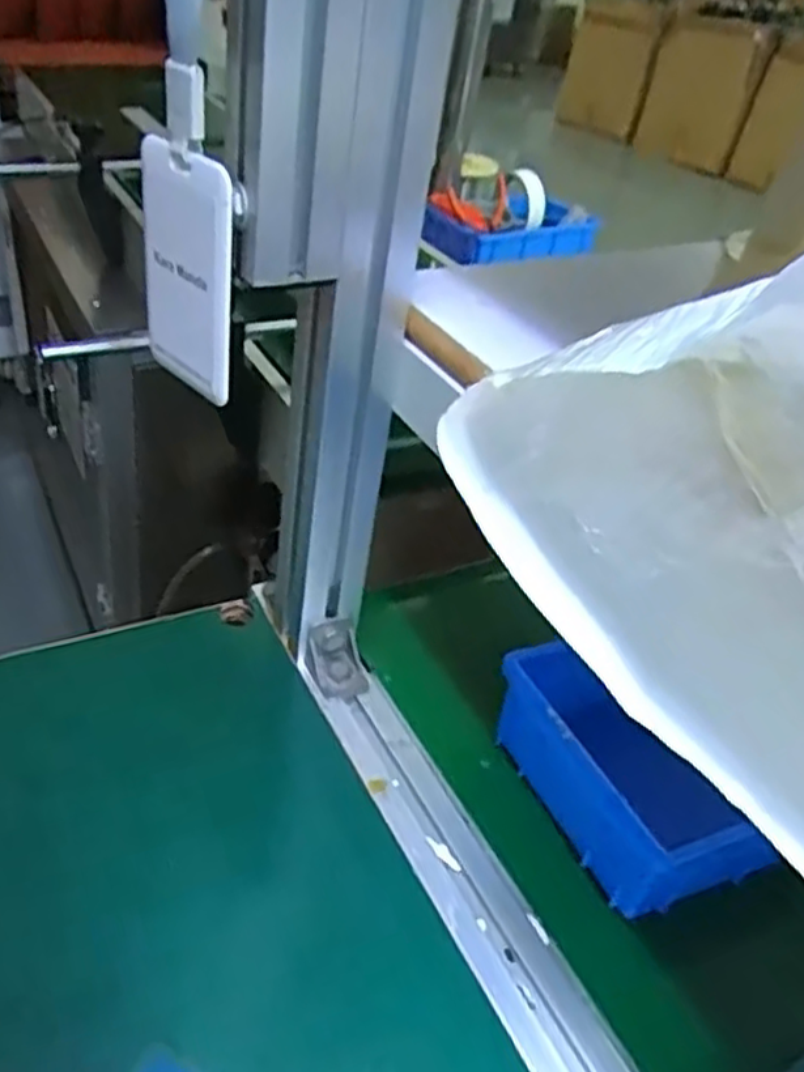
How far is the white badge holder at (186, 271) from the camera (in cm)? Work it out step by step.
Endpoints: (191, 150), (191, 389)
True size: about 11.1 cm
Size in pixels = 389 - 150 = 239 px
Focal length: about 870 px
Depth = focal length * true size / size in pixels = 870 * 11.1 / 239 = 40.4 cm
